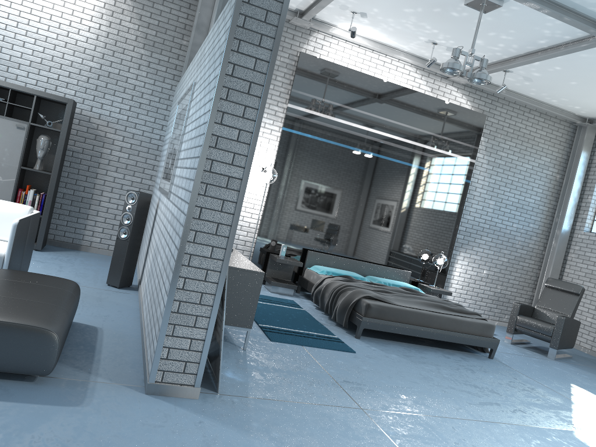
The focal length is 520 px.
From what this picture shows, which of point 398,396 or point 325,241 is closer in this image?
point 398,396

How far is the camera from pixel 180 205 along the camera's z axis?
3.49 meters

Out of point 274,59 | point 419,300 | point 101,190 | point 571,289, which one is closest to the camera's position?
point 274,59

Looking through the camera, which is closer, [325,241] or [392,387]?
[392,387]

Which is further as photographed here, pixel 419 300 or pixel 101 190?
pixel 101 190

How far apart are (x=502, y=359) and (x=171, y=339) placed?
16.0 ft

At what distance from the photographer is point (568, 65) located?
23.1ft

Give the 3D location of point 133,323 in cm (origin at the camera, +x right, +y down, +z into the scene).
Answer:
(-140, 85, 439)

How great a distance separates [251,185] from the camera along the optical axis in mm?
7720

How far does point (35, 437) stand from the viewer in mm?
2342

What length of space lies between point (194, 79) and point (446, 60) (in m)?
4.81

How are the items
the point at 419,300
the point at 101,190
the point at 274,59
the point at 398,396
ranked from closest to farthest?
the point at 274,59
the point at 398,396
the point at 419,300
the point at 101,190

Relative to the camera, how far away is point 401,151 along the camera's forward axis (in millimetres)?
8263

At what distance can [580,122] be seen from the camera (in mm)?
9185

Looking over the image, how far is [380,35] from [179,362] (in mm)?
6068

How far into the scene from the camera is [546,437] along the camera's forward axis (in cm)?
397

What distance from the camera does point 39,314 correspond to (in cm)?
298

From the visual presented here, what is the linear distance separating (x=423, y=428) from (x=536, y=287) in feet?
23.0

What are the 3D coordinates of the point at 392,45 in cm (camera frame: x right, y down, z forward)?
(144, -272, 787)

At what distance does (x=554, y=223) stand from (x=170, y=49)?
23.8 feet

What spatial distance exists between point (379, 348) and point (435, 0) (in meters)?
4.06

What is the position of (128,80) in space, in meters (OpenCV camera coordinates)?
(-2.31, -1.96, 7.04)

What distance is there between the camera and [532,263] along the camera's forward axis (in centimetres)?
951
